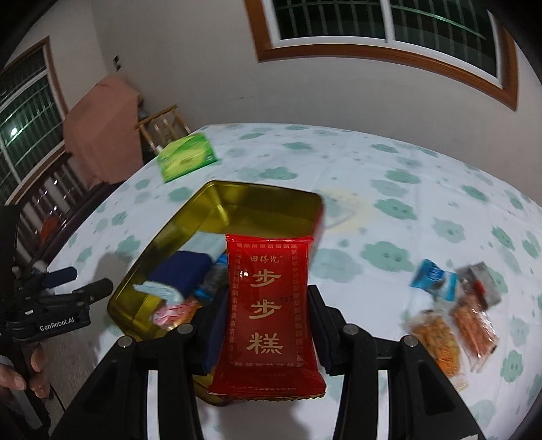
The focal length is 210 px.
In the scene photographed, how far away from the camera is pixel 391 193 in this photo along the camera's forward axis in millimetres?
282

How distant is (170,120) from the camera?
149.1 cm

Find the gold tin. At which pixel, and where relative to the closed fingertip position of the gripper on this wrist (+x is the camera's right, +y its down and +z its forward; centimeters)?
[217, 203], offset (-7.8, -8.4, 18.5)

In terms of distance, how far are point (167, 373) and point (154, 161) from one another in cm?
65.3

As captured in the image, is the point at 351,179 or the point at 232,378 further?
the point at 351,179

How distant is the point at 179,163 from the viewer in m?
0.408

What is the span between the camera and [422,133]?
76.3 cm

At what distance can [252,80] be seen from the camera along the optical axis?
1.044 m

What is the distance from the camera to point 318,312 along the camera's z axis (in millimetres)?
90

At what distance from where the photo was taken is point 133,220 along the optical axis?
1.174 feet

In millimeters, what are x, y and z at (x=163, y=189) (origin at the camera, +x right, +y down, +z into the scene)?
(-229, -98, 411)

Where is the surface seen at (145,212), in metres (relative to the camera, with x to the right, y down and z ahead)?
(-0.243, -0.044, 0.366)

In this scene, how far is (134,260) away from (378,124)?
1.185 metres

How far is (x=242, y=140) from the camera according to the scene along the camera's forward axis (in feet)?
1.661

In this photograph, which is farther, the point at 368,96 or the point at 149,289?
the point at 368,96

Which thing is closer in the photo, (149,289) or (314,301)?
(314,301)

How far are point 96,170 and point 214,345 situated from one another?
2271 mm

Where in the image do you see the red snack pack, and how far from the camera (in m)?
[268, 305], 0.109 m

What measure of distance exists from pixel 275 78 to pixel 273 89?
0.079 metres
